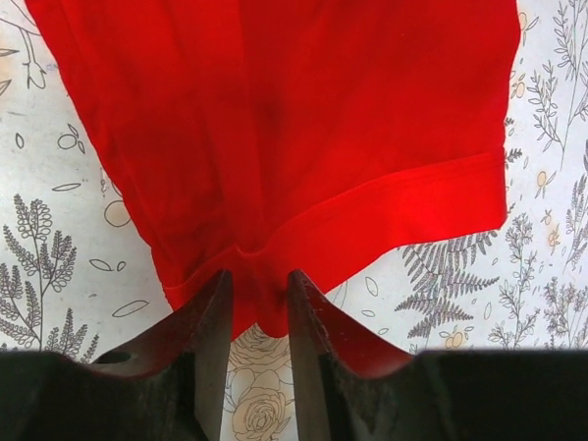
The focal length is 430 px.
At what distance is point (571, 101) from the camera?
261 millimetres

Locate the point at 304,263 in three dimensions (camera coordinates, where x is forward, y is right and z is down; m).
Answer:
(0.175, 0.004, 0.018)

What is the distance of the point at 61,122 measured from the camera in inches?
5.05

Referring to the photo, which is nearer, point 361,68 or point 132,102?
point 132,102

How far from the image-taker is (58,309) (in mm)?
136

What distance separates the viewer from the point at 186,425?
0.064 metres

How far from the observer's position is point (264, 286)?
0.541ft

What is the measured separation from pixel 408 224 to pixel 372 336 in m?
0.118

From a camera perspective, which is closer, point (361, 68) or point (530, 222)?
point (361, 68)

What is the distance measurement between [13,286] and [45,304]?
0.038 ft

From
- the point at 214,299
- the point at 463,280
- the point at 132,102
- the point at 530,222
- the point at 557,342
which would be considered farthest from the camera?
the point at 557,342

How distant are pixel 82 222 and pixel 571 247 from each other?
0.958ft

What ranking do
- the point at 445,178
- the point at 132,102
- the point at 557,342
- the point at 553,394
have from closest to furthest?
the point at 553,394 → the point at 132,102 → the point at 445,178 → the point at 557,342

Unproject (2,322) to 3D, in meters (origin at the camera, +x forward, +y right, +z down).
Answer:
(0.128, -0.094, 0.033)

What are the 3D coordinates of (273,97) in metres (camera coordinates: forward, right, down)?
(0.155, -0.008, -0.045)

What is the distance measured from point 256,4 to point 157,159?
63mm

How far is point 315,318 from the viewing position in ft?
0.316

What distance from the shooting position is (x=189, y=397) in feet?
0.219

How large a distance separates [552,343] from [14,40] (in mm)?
339

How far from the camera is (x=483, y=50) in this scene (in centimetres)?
19.3

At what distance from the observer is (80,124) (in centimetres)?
13.1

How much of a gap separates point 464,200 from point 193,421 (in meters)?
0.176

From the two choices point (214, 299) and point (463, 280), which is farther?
point (463, 280)
